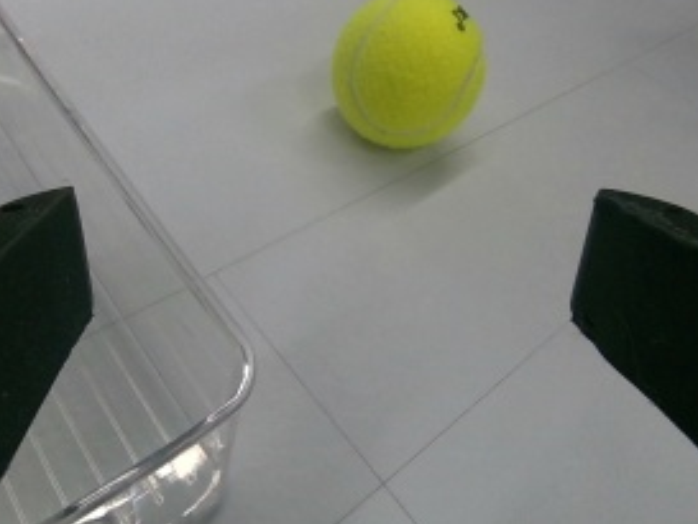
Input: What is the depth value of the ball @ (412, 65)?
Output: About 21.8 centimeters
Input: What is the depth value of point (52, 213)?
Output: About 8.1 centimeters
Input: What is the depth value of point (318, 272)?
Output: About 21.0 centimeters
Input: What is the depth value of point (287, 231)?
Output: About 21.9 centimeters
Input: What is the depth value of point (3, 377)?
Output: About 6.8 centimeters
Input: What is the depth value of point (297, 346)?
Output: About 18.8 centimeters
